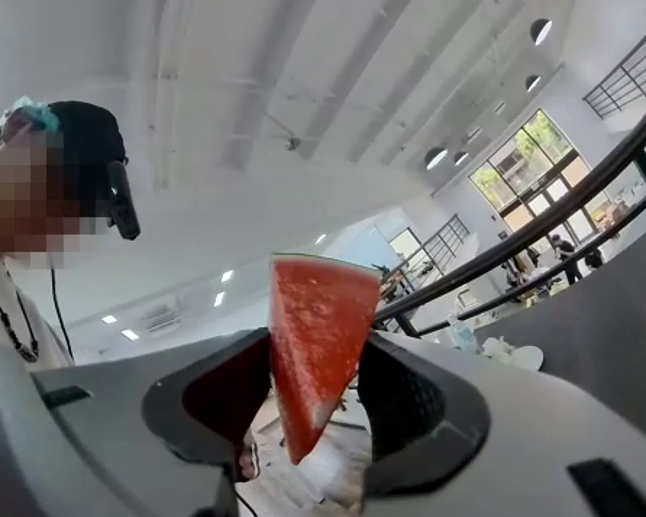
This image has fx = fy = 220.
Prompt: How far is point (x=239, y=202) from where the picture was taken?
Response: Depth: 299.3 centimetres.

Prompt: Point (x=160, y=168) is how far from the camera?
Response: It's roughly 198.8 centimetres from the lens.

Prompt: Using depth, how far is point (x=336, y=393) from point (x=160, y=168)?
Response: I get 285.9 centimetres.

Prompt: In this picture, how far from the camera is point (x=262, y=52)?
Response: The depth is 167.2 centimetres.

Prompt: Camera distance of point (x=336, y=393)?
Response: Its depth is about 7.2 centimetres.

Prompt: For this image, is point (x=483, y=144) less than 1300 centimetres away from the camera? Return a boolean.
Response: True

